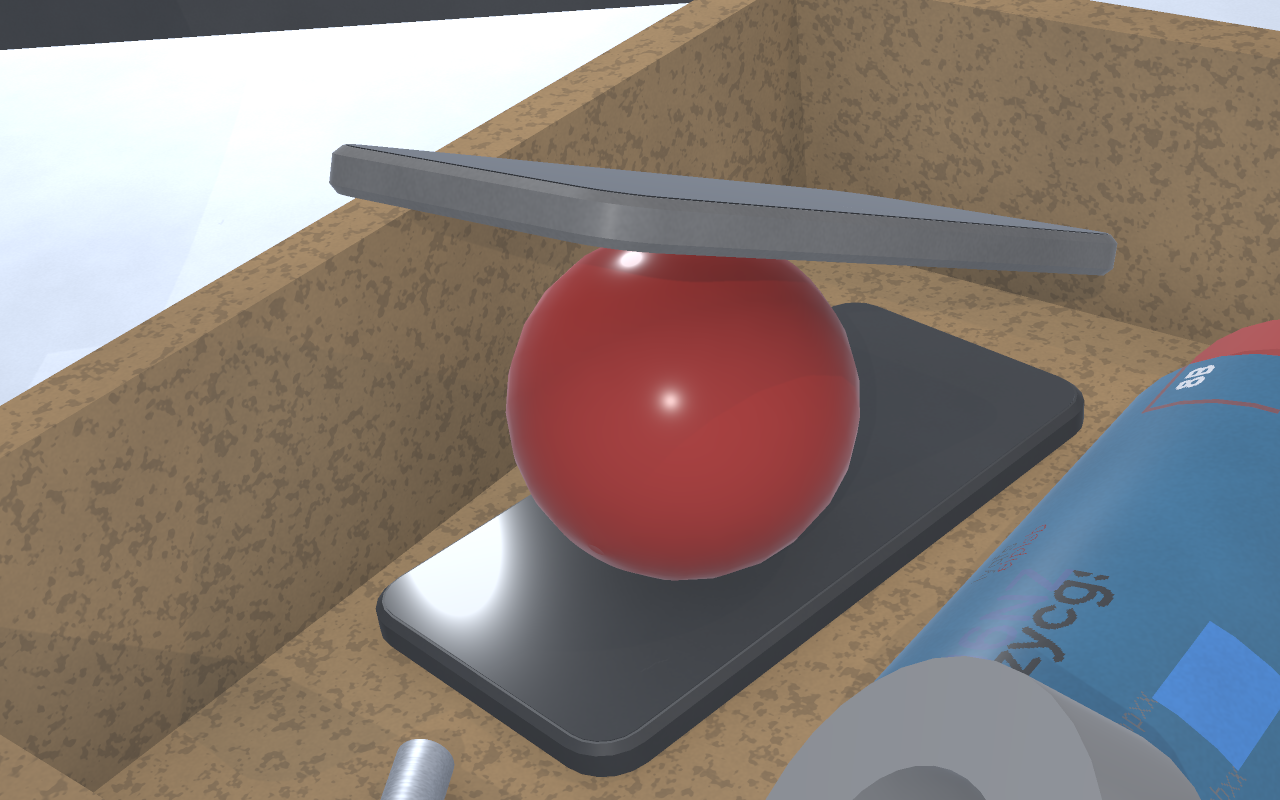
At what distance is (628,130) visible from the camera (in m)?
0.41

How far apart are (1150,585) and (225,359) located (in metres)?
0.17

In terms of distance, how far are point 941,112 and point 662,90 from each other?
0.07 metres

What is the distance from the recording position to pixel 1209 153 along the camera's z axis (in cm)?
40.3

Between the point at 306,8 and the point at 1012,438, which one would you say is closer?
the point at 1012,438

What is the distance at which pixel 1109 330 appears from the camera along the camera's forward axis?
1.433 ft

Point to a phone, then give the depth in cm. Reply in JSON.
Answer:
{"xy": [704, 641], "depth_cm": 34.6}

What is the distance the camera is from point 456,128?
0.58m

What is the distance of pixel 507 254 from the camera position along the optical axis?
392 mm

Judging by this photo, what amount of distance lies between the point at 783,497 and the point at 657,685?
41mm

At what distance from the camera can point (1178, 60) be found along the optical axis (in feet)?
1.30

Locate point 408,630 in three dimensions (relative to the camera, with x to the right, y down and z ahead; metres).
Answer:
(-0.044, 0.044, 0.358)

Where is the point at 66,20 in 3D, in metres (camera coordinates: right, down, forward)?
(-0.220, -0.146, 0.715)

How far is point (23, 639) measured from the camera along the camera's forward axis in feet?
1.04

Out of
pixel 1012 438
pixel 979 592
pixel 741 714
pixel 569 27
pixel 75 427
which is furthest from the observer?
pixel 569 27

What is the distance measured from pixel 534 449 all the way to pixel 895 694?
0.14 meters

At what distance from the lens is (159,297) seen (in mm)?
504

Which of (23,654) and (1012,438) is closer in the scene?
(23,654)
